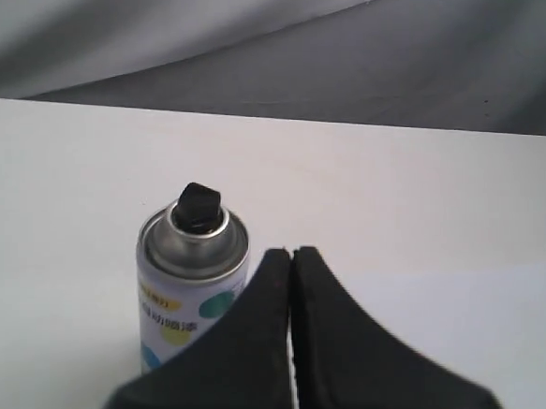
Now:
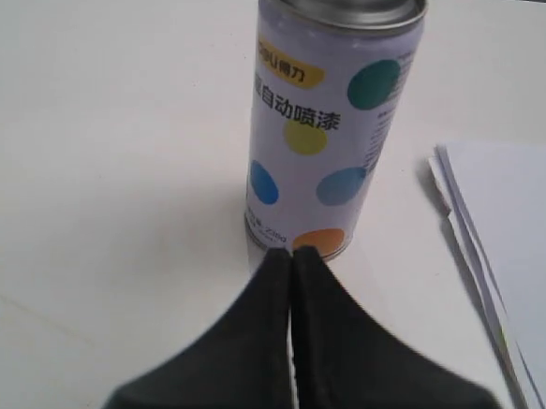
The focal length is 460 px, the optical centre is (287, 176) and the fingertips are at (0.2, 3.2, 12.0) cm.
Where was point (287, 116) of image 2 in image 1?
[161, 323]
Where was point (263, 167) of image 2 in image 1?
[150, 348]
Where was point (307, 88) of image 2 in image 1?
[171, 311]
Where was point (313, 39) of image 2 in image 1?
[173, 286]
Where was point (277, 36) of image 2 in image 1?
[150, 282]
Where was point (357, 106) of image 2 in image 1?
[206, 317]
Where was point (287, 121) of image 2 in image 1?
[161, 326]
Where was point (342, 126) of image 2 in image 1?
[199, 328]
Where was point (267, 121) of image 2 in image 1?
[148, 322]
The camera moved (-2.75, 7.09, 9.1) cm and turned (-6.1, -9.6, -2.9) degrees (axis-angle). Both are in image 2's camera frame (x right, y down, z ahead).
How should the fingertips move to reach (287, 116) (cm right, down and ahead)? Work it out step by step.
Match in image 1: (161, 323)
Lens distortion: small
Without the rotation = (161, 323) rotated by (6.1, 9.6, 2.9) degrees = (238, 263)
Disparity in y = 263 - 116 = 147 px
Pixels from centre = 263 - 176 = 87 px
Depth = (focal length * move down - pixels from centre * move ahead) / disparity = (460 * 7.09 - 87 * 9.1) / 147 = (3261.4 - 791.7) / 147 = 2469.7 / 147 = 16.8 cm
Right of the camera = (x - centre x) * depth / focal length = (287 - 287) * 16.8 / 460 = 0.0 cm
Down from the camera = (y - centre y) * depth / focal length = (116 - 176) * 16.8 / 460 = -2.2 cm
From the fingertips = (right, down, depth) - fingertips = (0.0, -2.2, 16.8) - (0.2, 3.2, 12.0) = (-0.2, -5.4, 4.8) cm
Between the fingers? no
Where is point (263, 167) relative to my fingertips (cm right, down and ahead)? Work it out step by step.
Match in image 1: (150, 348)
Lens distortion: small
Without the rotation = (150, 348) rotated by (6.1, 9.6, 2.9) degrees = (227, 284)
Disparity in y = 284 - 167 = 117 px
Pixels from centre = 284 - 176 = 108 px
Depth = (focal length * move down - pixels from centre * move ahead) / disparity = (460 * 7.09 - 108 * 9.1) / 117 = (3261.4 - 982.8) / 117 = 2278.6 / 117 = 19.5 cm
Right of the camera = (x - centre x) * depth / focal length = (263 - 287) * 19.5 / 460 = -1.0 cm
Down from the camera = (y - centre y) * depth / focal length = (167 - 176) * 19.5 / 460 = -0.4 cm
From the fingertips = (right, down, depth) - fingertips = (-1.0, -0.4, 19.5) - (0.2, 3.2, 12.0) = (-1.2, -3.6, 7.5) cm
Between the fingers? no
